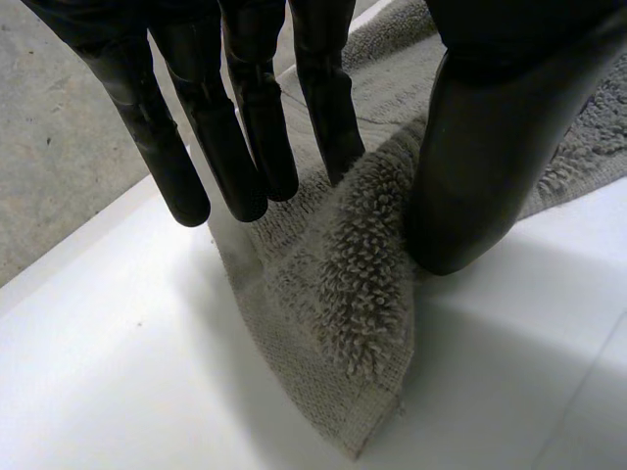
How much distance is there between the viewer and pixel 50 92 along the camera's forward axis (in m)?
0.45

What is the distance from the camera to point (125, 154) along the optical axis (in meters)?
0.51

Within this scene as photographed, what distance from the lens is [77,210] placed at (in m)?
0.49

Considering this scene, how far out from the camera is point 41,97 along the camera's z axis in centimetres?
44.6

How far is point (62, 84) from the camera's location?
45.4 cm

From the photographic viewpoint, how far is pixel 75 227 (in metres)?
0.49

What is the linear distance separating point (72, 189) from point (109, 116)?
0.341 feet

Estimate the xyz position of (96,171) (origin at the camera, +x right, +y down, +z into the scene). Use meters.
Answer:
(-0.280, -0.086, 0.491)

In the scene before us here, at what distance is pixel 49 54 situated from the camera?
0.44 m

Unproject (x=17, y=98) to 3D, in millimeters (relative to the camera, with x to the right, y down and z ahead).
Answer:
(-339, -160, 434)

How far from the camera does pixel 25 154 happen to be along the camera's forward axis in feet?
1.47

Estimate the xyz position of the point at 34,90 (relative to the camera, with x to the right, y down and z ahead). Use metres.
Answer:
(-0.324, -0.172, 0.442)

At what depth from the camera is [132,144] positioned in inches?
20.02
